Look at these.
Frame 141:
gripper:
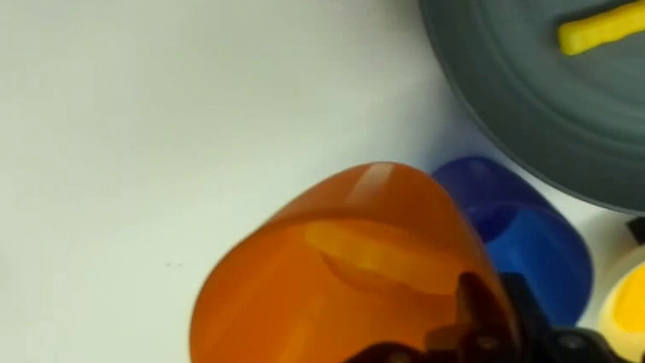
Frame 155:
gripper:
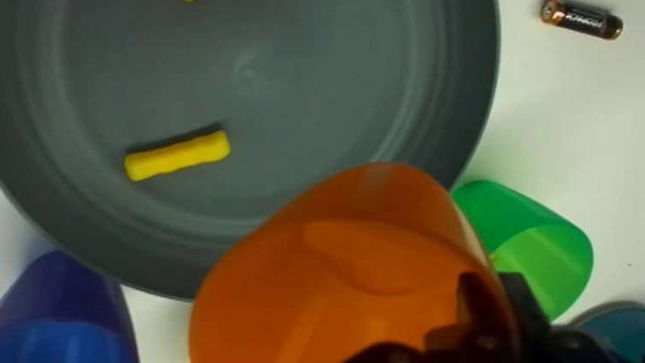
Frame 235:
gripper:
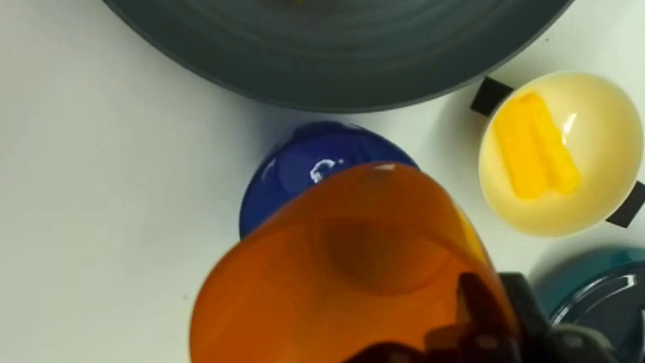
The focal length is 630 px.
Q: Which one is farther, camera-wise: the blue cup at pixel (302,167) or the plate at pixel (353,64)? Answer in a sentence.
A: Of the blue cup at pixel (302,167) and the plate at pixel (353,64), the camera is farther from the plate.
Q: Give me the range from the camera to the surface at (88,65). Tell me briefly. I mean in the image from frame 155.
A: The surface at (88,65) sits 31.5 cm from the camera.
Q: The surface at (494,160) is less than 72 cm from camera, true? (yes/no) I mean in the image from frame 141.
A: yes
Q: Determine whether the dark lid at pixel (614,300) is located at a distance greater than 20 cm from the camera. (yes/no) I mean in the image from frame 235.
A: yes
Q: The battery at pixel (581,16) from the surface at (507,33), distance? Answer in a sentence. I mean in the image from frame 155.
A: The distance separating the battery at pixel (581,16) and the surface at (507,33) is roughly 4.3 cm.
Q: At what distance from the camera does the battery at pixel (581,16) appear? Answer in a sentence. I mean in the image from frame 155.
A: The z-distance from the camera to the battery at pixel (581,16) is 36.1 cm.
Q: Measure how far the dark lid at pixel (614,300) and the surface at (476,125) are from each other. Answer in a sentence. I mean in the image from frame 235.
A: The distance from the dark lid at pixel (614,300) to the surface at (476,125) is 12.4 cm.
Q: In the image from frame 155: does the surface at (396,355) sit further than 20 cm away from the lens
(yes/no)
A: no
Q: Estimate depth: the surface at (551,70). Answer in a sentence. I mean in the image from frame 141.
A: Judging by eye, the surface at (551,70) is 27.1 cm from the camera.
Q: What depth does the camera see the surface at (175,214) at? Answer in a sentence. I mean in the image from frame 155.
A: Looking through the camera, the surface at (175,214) is about 35.9 cm away.
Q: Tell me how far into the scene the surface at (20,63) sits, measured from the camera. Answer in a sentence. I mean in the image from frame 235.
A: The distance between the lens and the surface at (20,63) is 29.8 cm.
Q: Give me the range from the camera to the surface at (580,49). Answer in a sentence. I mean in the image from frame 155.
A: Relative to the camera, the surface at (580,49) sits at a depth of 38.1 cm.
